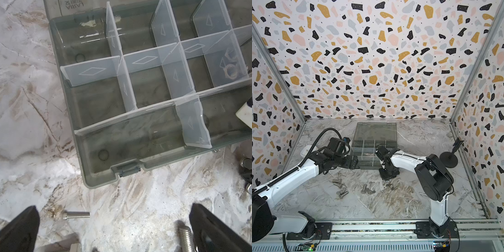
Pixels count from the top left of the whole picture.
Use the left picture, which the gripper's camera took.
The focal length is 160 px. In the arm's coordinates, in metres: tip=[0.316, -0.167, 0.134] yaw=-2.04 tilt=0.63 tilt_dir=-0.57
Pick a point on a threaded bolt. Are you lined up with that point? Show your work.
Threaded bolt: at (186, 242)
Spot straight below the gripper: (107, 180)
Error right in the picture ~ 0.105 m
Error up in the picture ~ -0.075 m
Picture right, in the arm's axes = (cos(yaw), sin(yaw)) = (cos(-2.04), sin(-2.04)) = (-0.452, -0.892)
Picture up, in the arm's axes = (-sin(yaw), cos(yaw)) = (0.892, -0.452)
Move = error right * picture right + error up * picture up = 0.105 * (-0.452, -0.892) + (-0.075) * (0.892, -0.452) = (-0.114, -0.060) m
Target = tip + move = (0.316, -0.167) + (-0.114, -0.060) = (0.202, -0.227) m
Length of the move = sqrt((-0.114)**2 + (-0.060)**2) = 0.129 m
Lined up (within 0.02 m)? 0.129 >= 0.02, so no
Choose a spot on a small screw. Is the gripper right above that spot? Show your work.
Small screw: at (75, 214)
Spot straight below the gripper: (107, 180)
Error right in the picture ~ -0.043 m
Error up in the picture ~ -0.041 m
Picture right, in the arm's axes = (cos(yaw), sin(yaw)) = (cos(-2.04), sin(-2.04)) = (-0.452, -0.892)
Picture up, in the arm's axes = (-sin(yaw), cos(yaw)) = (0.892, -0.452)
Move = error right * picture right + error up * picture up = -0.043 * (-0.452, -0.892) + (-0.041) * (0.892, -0.452) = (-0.017, 0.057) m
Target = tip + move = (0.316, -0.167) + (-0.017, 0.057) = (0.299, -0.110) m
Length of the move = sqrt((-0.017)**2 + 0.057**2) = 0.059 m
Lined up (within 0.02 m)? 0.059 >= 0.02, so no
